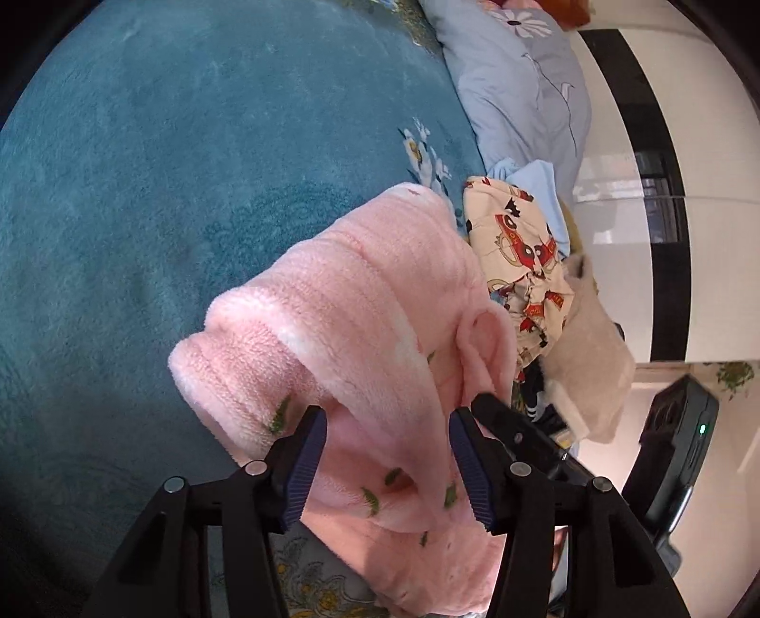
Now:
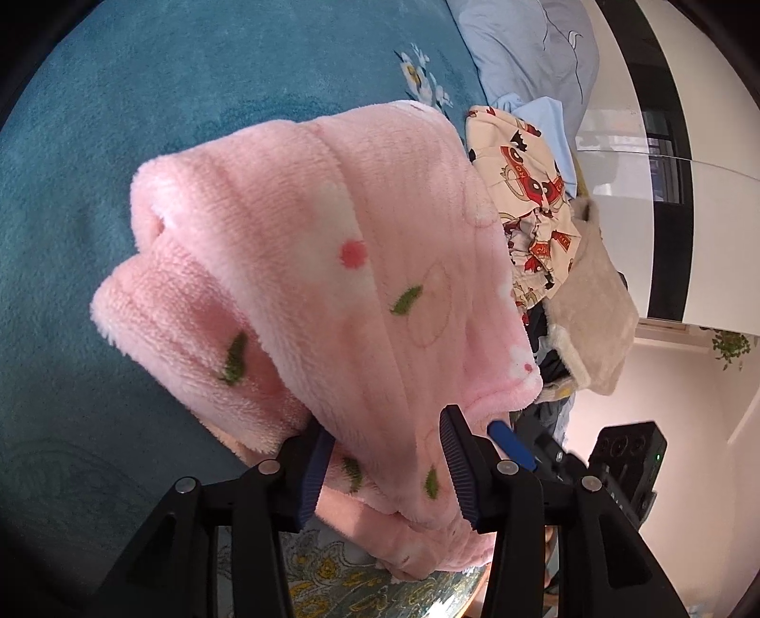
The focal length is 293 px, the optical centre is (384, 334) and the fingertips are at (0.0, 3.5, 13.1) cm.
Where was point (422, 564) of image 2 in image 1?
[419, 602]
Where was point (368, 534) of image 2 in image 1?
[371, 566]
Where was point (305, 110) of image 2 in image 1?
[320, 197]
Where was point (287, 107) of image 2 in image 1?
[305, 194]
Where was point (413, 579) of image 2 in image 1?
[410, 615]
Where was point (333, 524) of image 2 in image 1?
[339, 554]
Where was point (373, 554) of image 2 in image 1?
[373, 587]
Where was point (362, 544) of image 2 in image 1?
[363, 576]
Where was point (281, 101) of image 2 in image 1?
[301, 189]
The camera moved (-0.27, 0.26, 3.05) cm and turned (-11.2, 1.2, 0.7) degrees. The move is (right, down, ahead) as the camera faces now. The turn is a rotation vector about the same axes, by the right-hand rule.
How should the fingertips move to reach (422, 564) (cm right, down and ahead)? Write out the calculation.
Match in image 1: (419, 602)
Lens distortion: too large to triangulate
Estimated depth: about 19.9 cm
Right of the camera: about 3.3 cm
Down from the camera: about 20.4 cm
Offset = (right, down, depth) - fingertips = (3.3, 20.4, 19.9) - (0.0, 3.5, 13.1) = (3.3, 16.9, 6.8) cm
Is that point where the fingertips would close? no
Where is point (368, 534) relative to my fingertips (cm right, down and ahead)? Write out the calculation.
Match in image 1: (371, 566)
Lens distortion: too large to triangulate
Estimated depth: about 15.5 cm
Right of the camera: about -1.0 cm
Down from the camera: about 12.7 cm
Offset = (right, down, depth) - fingertips = (-1.0, 12.7, 15.5) - (0.0, 3.5, 13.1) = (-1.0, 9.2, 2.4) cm
Is that point where the fingertips would close? no
